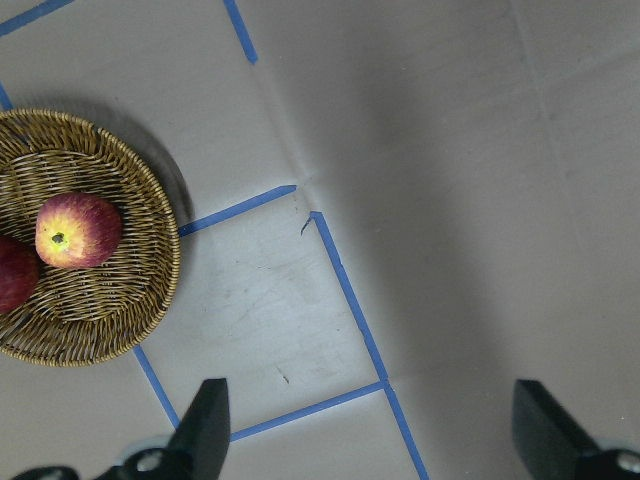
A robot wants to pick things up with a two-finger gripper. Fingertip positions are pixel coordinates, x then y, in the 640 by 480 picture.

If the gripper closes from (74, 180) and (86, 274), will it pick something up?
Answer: Yes

